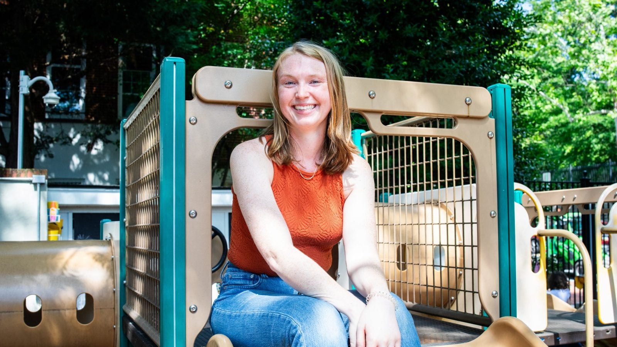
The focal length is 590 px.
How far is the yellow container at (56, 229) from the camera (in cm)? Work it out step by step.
Endpoints: (55, 221), (55, 240)
Physical size: about 25.2 cm
Size in the image = 240 - 221 = 19 px
Distance from the camera = focal length * physical size / size in the image = 590 * 25.2 / 19 = 782.5 cm
